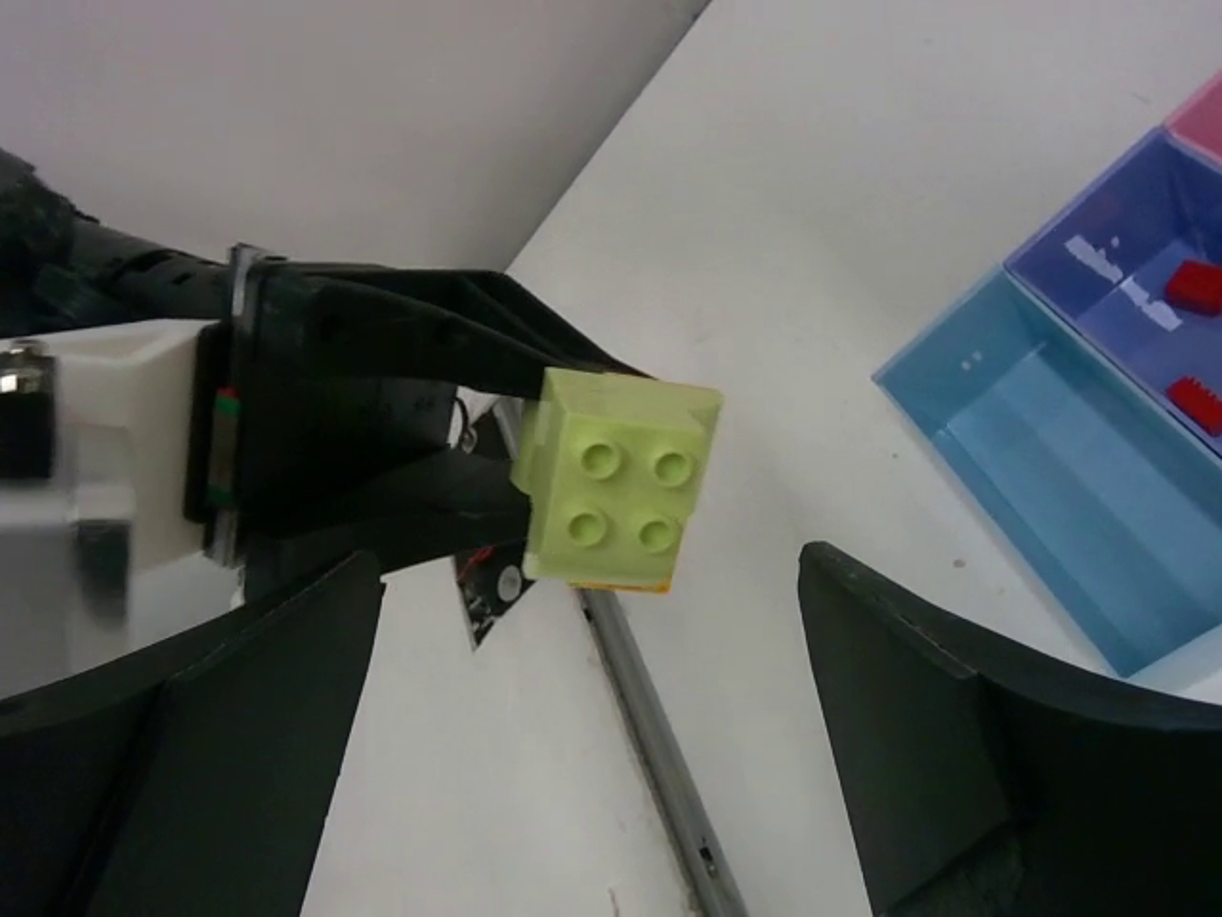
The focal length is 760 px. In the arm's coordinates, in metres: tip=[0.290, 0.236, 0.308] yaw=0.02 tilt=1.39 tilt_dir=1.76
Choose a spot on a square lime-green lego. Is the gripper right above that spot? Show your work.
Square lime-green lego: pixel (613, 453)
Going straight down, the gripper lands at: (1040, 704)
Gap right in the picture ≈ 0.003 m
Gap up in the picture ≈ 0.024 m
Picture right, in the arm's axes = (cos(yaw), sin(yaw)) = (cos(0.02), sin(0.02)) = (1.000, 0.020)
Picture up, in the arm's axes = (-sin(yaw), cos(yaw)) = (-0.020, 1.000)
Move = gap right * picture right + gap up * picture up = 0.003 * (1.000, 0.020) + 0.024 * (-0.020, 1.000) = (0.003, 0.024) m
Goal = tip + move = (0.290, 0.236) + (0.003, 0.024) = (0.293, 0.260) m
Distance to move = sqrt(0.003^2 + 0.024^2) = 0.024 m
Lined up (within 0.02 m)? 0.024 >= 0.02, so no
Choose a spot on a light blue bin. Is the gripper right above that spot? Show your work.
Light blue bin: pixel (1100, 488)
Going straight down, the gripper lands at: (1040, 704)
Gap right in the picture ≈ 0.050 m
Gap up in the picture ≈ 0.089 m
Picture right, in the arm's axes = (cos(yaw), sin(yaw)) = (cos(0.02), sin(0.02)) = (1.000, 0.020)
Picture up, in the arm's axes = (-sin(yaw), cos(yaw)) = (-0.020, 1.000)
Move = gap right * picture right + gap up * picture up = 0.050 * (1.000, 0.020) + 0.089 * (-0.020, 1.000) = (0.048, 0.090) m
Goal = tip + move = (0.290, 0.236) + (0.048, 0.090) = (0.338, 0.326) m
Distance to move = sqrt(0.048^2 + 0.090^2) = 0.102 m
Lined up (within 0.02 m)? 0.102 >= 0.02, so no
